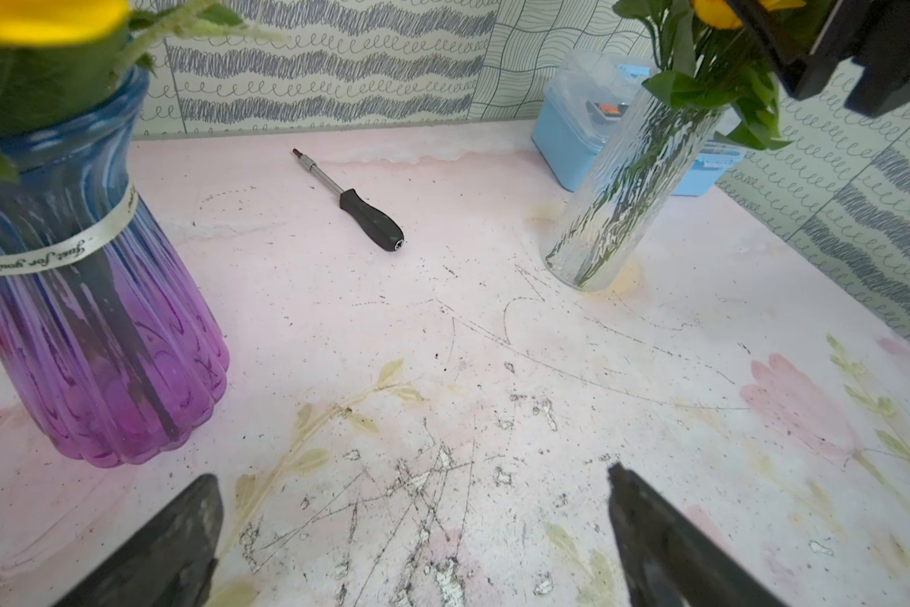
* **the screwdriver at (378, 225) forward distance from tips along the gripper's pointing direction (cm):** 32.1
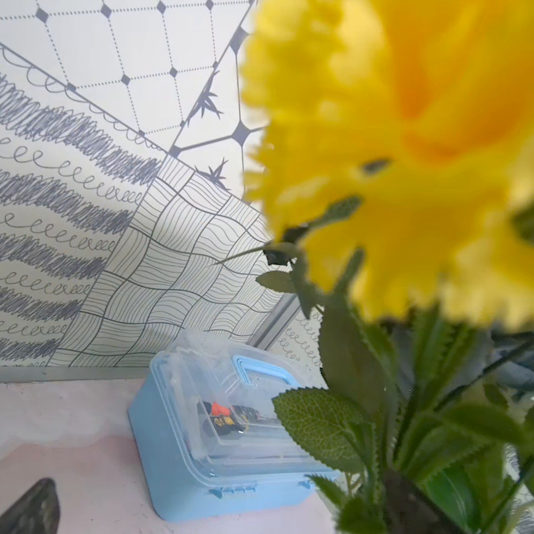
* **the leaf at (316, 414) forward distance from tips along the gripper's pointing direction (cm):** 5.4
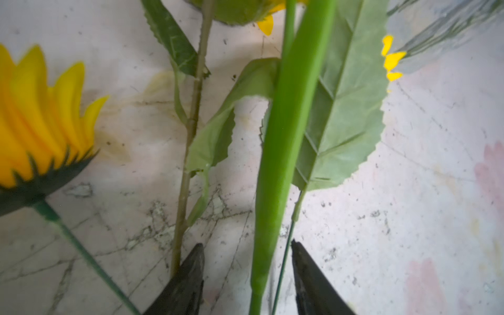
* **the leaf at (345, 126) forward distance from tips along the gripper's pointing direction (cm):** 2.8
